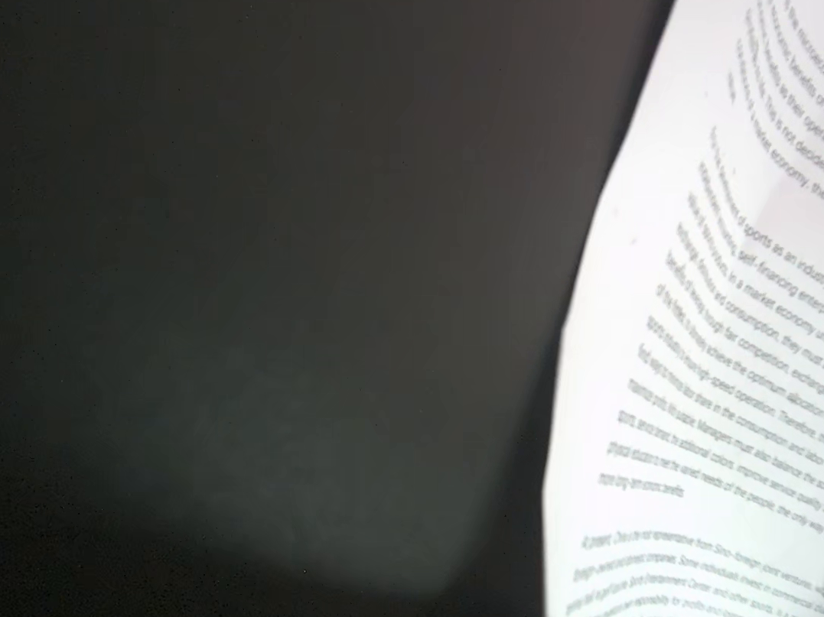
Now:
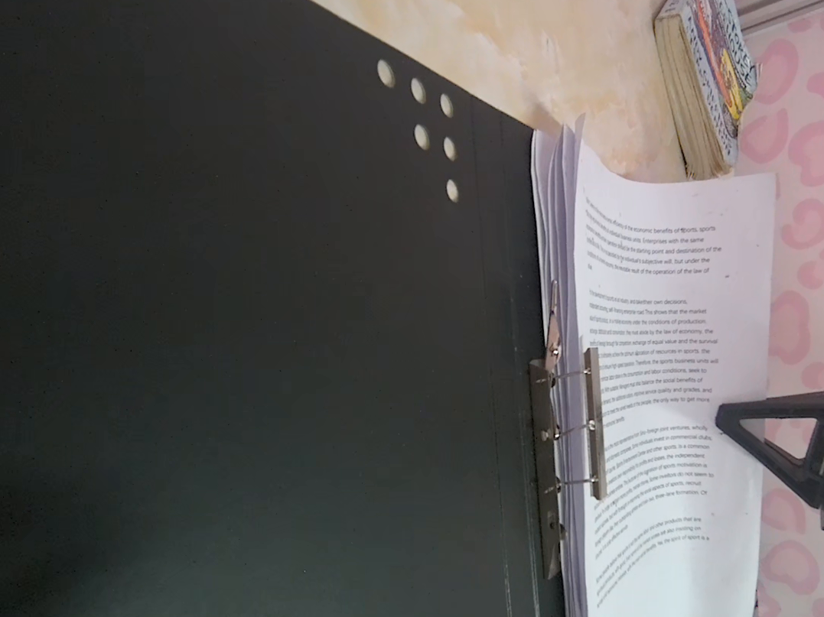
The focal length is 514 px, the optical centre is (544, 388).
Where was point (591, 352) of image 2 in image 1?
moved
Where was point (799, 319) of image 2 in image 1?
out of view
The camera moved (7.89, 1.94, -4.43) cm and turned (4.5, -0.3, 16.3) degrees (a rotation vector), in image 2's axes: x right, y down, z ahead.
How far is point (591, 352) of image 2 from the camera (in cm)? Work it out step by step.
Match in image 1: it moved, so can't triangulate
Depth ≈ 24.2 cm
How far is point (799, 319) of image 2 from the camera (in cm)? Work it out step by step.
Match in image 1: out of view, so can't triangulate
Depth ≈ 68.5 cm
